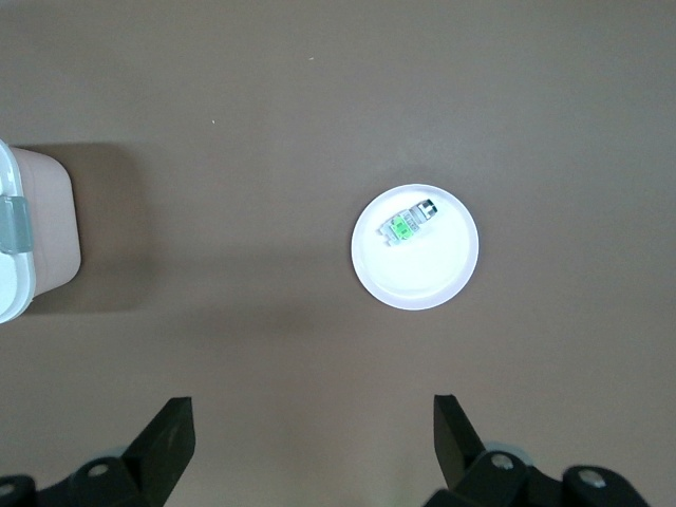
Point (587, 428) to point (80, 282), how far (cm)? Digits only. 83.1
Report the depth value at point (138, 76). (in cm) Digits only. 58.6
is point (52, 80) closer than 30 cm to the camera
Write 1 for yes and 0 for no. 0
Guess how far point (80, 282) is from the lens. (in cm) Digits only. 63.2
